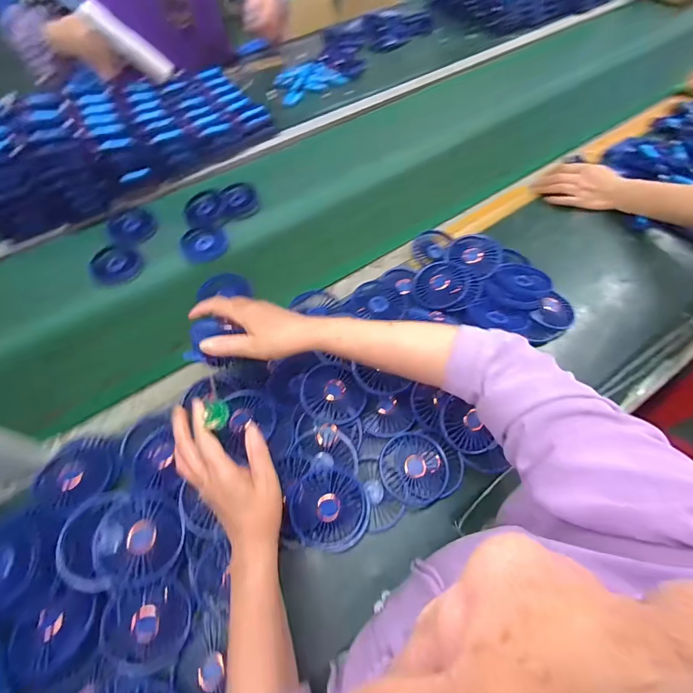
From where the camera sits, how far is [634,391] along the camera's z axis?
1.777 feet

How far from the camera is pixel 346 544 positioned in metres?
0.444

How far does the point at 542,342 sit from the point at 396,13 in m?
1.107

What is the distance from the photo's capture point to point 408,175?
0.692 meters

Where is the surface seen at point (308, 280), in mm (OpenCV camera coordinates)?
(-74, -133, 753)

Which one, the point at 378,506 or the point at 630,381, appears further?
the point at 630,381

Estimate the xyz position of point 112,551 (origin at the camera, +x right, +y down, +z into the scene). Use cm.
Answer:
(-25.1, 22.0, 41.5)

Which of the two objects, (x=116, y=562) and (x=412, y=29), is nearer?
(x=116, y=562)

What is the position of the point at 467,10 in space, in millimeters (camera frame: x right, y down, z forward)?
(331, -919, 1014)

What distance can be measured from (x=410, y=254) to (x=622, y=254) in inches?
15.23

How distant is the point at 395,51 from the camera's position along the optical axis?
1015 millimetres

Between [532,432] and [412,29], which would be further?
[412,29]

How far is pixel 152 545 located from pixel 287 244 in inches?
20.92

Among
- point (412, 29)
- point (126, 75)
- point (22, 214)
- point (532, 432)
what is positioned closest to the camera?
point (532, 432)

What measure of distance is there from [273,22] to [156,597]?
1079 mm

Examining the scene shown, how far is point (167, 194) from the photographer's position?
752 millimetres

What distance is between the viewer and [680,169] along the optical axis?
2.230ft

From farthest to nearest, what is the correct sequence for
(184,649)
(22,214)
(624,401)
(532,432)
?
(22,214) > (624,401) > (184,649) > (532,432)

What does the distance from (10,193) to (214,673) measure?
770mm

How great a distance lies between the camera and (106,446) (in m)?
0.512

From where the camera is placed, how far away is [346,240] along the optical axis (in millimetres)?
742

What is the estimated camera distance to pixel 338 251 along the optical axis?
0.747 meters

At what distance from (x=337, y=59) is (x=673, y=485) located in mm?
1115
